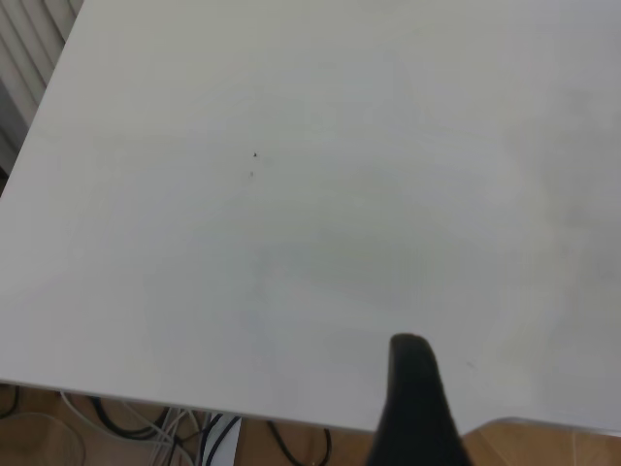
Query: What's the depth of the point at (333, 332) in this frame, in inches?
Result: 19.0 inches
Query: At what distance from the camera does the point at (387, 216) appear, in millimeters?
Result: 529 millimeters
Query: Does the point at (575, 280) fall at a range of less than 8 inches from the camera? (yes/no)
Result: no
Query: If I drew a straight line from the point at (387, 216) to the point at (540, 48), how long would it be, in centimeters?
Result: 25.7 centimeters
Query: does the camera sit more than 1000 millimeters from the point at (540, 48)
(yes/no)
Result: no
